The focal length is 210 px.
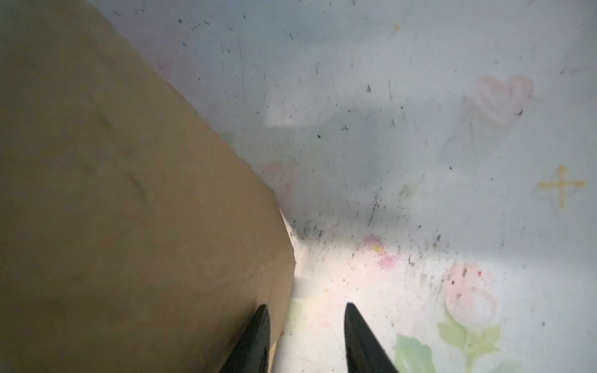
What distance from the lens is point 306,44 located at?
0.17 m

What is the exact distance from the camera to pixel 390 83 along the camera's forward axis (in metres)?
0.16

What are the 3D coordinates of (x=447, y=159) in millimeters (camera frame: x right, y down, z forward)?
(103, -24, 152)

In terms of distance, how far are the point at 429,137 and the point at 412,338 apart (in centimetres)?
13.8

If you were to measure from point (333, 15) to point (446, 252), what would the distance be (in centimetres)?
19.0

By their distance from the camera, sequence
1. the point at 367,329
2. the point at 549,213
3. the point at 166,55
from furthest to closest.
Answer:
1. the point at 166,55
2. the point at 549,213
3. the point at 367,329

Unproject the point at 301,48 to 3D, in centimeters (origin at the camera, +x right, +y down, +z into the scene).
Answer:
(-0.2, -11.2, 17.0)

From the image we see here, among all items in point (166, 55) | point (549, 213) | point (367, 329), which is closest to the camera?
point (367, 329)

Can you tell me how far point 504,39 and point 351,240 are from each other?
17.0cm

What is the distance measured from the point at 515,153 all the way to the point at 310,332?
0.19 m

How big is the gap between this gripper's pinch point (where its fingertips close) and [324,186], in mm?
93

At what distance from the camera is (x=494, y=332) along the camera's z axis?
0.15m

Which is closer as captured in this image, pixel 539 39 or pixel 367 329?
pixel 367 329

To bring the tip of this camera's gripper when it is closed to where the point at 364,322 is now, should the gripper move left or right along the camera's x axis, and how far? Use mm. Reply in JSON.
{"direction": "right", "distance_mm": 25}

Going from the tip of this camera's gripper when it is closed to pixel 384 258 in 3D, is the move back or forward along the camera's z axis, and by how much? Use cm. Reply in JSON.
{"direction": "forward", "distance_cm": 6.4}

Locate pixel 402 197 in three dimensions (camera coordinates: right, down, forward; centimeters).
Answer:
(7.4, 0.2, 15.6)

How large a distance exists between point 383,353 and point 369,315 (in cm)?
10.2

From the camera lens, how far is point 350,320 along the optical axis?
0.271 ft

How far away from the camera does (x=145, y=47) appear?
0.20m

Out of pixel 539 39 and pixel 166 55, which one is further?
pixel 166 55

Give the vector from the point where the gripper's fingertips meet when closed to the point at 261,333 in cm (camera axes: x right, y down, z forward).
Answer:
(-1.5, -0.2, -1.5)

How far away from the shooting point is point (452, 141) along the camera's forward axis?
0.15 meters

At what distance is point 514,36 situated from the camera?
14.6 centimetres

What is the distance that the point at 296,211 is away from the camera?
6.66 inches

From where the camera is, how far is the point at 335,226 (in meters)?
0.16

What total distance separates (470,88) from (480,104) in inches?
0.50
